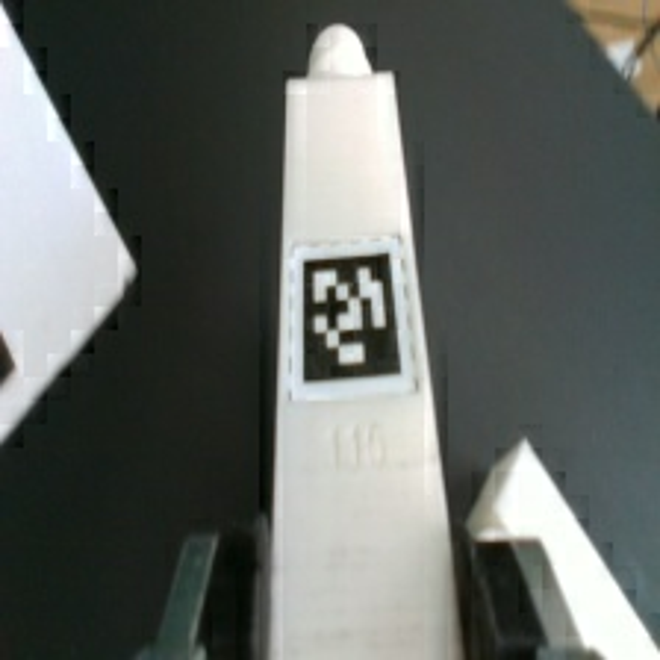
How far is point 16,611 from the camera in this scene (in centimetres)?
17.2

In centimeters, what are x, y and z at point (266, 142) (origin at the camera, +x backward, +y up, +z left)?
(-23.4, 5.1, 3.4)

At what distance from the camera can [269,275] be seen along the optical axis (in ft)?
0.708

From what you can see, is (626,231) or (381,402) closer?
(381,402)

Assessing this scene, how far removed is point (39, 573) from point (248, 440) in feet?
0.269

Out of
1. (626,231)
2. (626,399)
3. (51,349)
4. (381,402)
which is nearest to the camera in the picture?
(381,402)

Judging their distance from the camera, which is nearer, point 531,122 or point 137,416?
point 137,416

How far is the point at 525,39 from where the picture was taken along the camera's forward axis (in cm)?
26.8

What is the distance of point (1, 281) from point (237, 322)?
102 millimetres

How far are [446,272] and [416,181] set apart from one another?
32 mm

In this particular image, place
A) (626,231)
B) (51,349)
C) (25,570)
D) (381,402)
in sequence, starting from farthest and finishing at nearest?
(626,231) → (51,349) → (25,570) → (381,402)

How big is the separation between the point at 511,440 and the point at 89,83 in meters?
0.224

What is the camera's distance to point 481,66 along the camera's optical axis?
0.852ft

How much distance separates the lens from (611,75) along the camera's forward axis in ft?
0.878

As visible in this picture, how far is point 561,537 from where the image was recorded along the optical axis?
0.174 meters

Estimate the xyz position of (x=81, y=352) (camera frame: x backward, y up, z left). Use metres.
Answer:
(-0.198, -0.007, 0.108)

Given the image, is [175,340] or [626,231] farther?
[626,231]

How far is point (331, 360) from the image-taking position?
9.7 cm

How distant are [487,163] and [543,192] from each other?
0.030 m

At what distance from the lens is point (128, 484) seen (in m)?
0.187

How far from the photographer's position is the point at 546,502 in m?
0.176

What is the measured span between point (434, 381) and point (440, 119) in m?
0.085

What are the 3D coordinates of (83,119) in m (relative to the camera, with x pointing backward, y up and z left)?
(-0.227, 0.056, 0.121)
